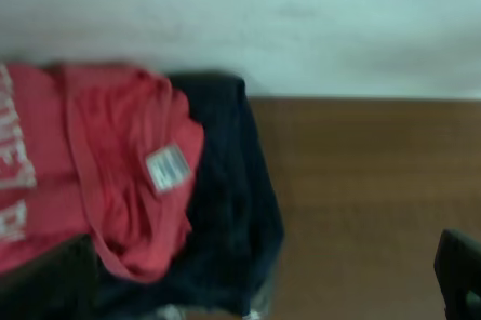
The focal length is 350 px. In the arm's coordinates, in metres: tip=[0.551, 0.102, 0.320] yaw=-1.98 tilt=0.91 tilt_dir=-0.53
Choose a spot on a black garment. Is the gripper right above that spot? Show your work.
Black garment: pixel (216, 276)
Where the gripper would land: (226, 279)
Gap right in the image ≈ -0.009 m
Gap up in the image ≈ 0.004 m
Image right, in the arm's axes = (cos(yaw), sin(yaw)) = (cos(-1.98), sin(-1.98)) = (-0.398, -0.917)
Image up, in the arm's axes = (-sin(yaw), cos(yaw)) = (0.917, -0.398)
Move = gap right × image right + gap up × image up = -0.009 × (-0.398, -0.917) + 0.004 × (0.917, -0.398) = (0.007, 0.007) m
Target = tip + move = (0.551, 0.102) + (0.007, 0.007) = (0.558, 0.109) m
Length of the move = √(0.007² + 0.007²) = 0.010 m
Lined up (within 0.02 m)? 0.010 < 0.02, so yes
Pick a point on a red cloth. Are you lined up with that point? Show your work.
Red cloth: pixel (71, 123)
Where the gripper would land: (226, 279)
Gap right in the image ≈ -0.149 m
Gap up in the image ≈ 0.126 m
Image right, in the arm's axes = (cos(yaw), sin(yaw)) = (cos(-1.98), sin(-1.98)) = (-0.398, -0.917)
Image up, in the arm's axes = (-sin(yaw), cos(yaw)) = (0.917, -0.398)
Move = gap right × image right + gap up × image up = -0.149 × (-0.398, -0.917) + 0.126 × (0.917, -0.398) = (0.175, 0.086) m
Target = tip + move = (0.551, 0.102) + (0.175, 0.086) = (0.726, 0.188) m
Length of the move = √(0.175² + 0.086²) = 0.195 m
Lined up (within 0.02 m)? 0.195 ≥ 0.02, so no
